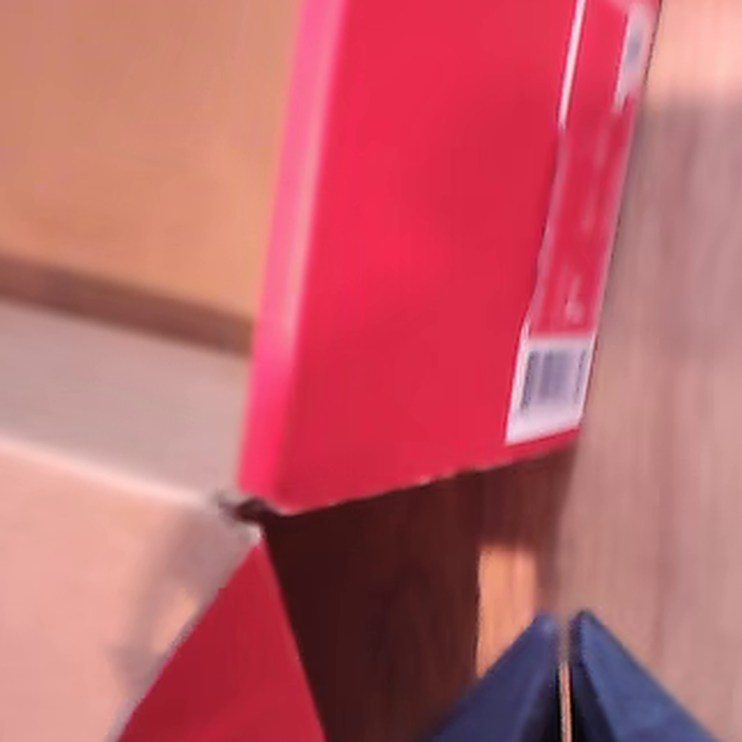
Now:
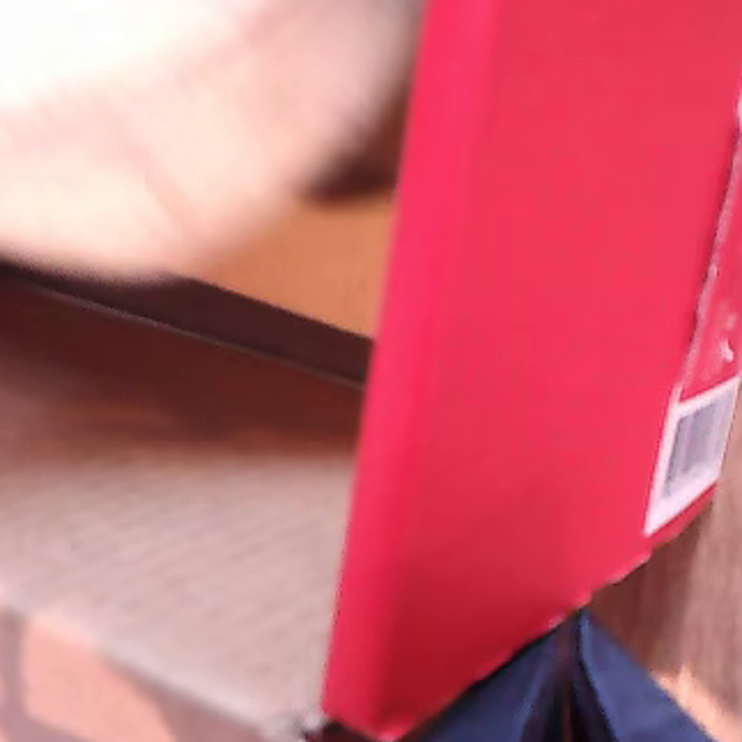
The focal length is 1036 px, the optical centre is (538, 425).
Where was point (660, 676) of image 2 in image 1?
[500, 569]
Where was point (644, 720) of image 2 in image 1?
on the gripper
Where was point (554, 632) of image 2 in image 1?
on the gripper
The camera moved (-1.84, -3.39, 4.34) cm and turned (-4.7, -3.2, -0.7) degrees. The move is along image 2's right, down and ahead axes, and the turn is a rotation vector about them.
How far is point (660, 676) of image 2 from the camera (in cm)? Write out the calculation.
Match in image 1: (500, 569)
Lens distortion: small
With the camera's turn undone = (500, 569) rotated by (4.7, 3.2, 0.7) degrees = (557, 483)
Disparity in y = 483 - 676 = -193 px
Pixels from centre = 483 - 425 = 58 px
Depth = (focal length * move down - pixels from centre * move ahead) / disparity = (1036 * (-3.39) - 58 * 4.34) / (-193) = (-3512.04 - 251.72) / (-193) = -3763.76 / (-193) = 19.5 cm
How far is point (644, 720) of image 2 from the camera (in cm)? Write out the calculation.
Match in image 1: it moves with the camera, so can't triangulate
Estimated depth ≈ 10.1 cm
